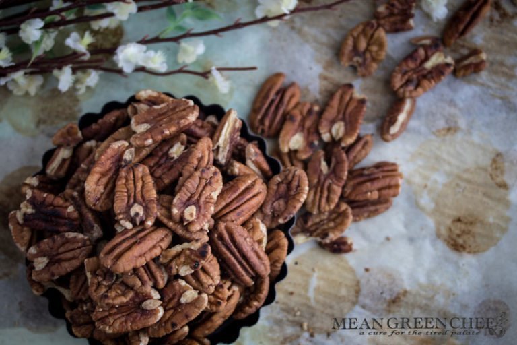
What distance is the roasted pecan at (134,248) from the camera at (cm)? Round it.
37 cm.

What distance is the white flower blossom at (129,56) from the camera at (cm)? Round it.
43 cm.

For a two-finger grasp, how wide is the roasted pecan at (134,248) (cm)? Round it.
2 cm.

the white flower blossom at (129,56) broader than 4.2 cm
No.

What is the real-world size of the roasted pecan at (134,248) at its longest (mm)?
36 mm.

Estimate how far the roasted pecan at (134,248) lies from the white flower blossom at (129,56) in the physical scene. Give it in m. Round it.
0.11 m.

